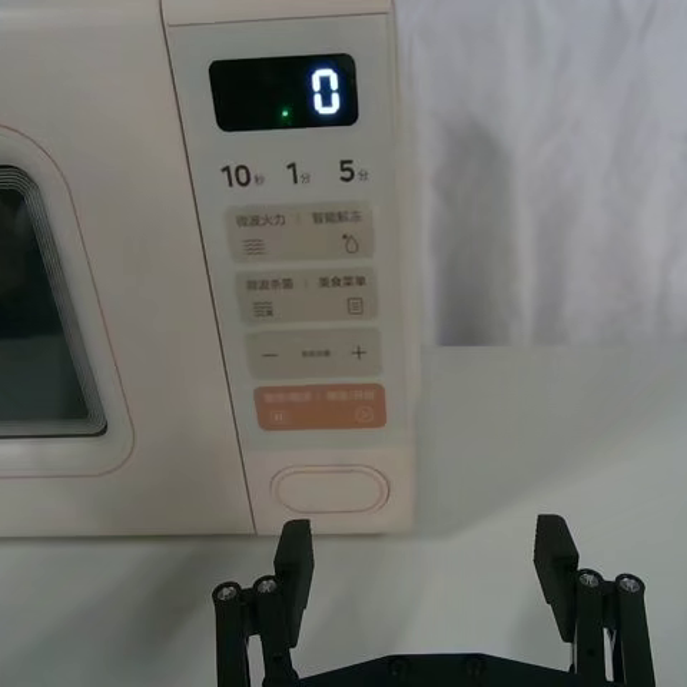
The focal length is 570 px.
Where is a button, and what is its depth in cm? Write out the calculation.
Location: (328, 488)
Edge pixels: (272, 490), (388, 490)
Apparent size = 388 - 272 = 116 px
Actual size ≈ 5.6 cm
Depth = focal length * actual size / apparent size = 570 * 5.6 / 116 = 27.5 cm
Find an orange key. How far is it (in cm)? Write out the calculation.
Location: (319, 408)
Edge pixels: (255, 407), (385, 407)
Apparent size = 385 - 255 = 130 px
Actual size ≈ 5.9 cm
Depth = focal length * actual size / apparent size = 570 * 5.9 / 130 = 25.9 cm
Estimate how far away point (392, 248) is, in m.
0.224
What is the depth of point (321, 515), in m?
0.281
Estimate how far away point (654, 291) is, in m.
0.575
